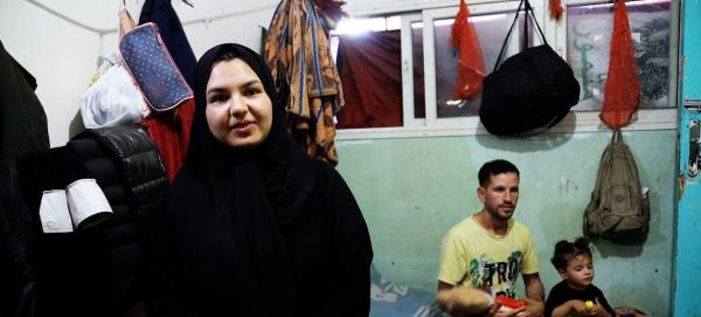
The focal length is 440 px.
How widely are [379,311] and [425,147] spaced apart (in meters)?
1.04

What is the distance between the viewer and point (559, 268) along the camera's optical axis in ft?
7.16

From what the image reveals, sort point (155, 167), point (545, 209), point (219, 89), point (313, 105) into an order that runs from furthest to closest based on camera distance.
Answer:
point (545, 209)
point (313, 105)
point (155, 167)
point (219, 89)

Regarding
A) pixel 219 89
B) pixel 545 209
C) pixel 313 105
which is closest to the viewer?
pixel 219 89

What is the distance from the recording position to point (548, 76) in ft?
7.73

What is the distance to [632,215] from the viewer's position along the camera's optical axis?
236 cm

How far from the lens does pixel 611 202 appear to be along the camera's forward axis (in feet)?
7.95

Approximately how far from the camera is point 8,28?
1298 mm

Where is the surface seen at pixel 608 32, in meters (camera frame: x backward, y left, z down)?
(-2.57, -1.50, -0.73)

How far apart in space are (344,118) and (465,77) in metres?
0.85

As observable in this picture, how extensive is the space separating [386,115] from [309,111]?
0.92 metres

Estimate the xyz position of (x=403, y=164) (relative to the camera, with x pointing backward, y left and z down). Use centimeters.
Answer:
(-288, -35, 4)

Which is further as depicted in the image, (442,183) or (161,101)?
(442,183)

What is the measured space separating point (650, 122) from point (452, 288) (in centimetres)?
160

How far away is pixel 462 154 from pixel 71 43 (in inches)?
83.1

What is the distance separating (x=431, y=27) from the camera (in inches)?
110

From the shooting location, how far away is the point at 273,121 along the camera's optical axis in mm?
1129

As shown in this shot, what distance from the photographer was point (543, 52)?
2.43 metres

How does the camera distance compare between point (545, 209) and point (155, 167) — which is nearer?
point (155, 167)

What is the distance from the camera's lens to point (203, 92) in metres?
1.10

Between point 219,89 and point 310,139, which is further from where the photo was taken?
point 310,139

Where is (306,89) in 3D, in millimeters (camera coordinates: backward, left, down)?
(-2178, 216, -340)

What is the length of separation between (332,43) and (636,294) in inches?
95.3
